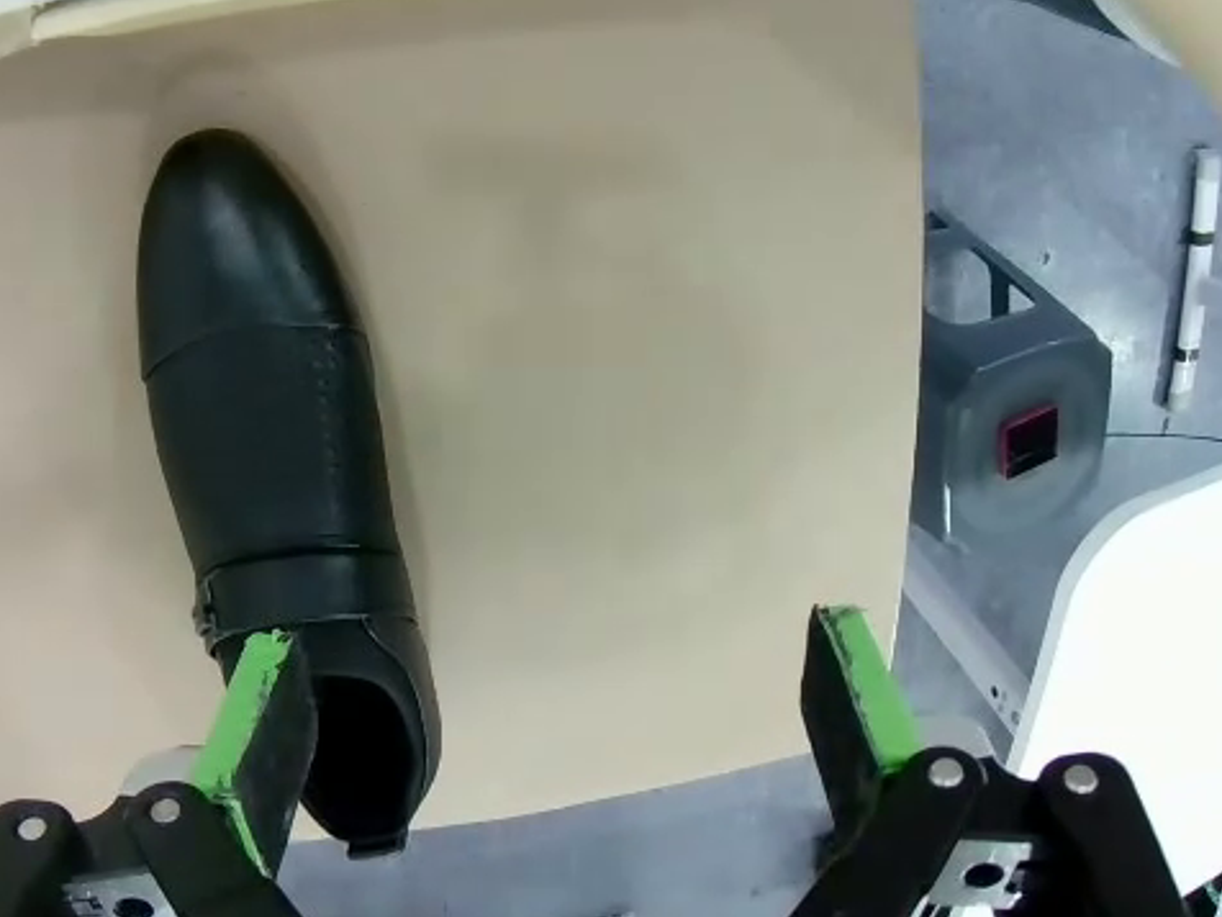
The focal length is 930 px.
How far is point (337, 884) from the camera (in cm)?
170.7
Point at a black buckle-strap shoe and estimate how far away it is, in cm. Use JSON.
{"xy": [258, 366], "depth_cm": 30.0}
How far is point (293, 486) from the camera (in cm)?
29.7
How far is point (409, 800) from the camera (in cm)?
32.6
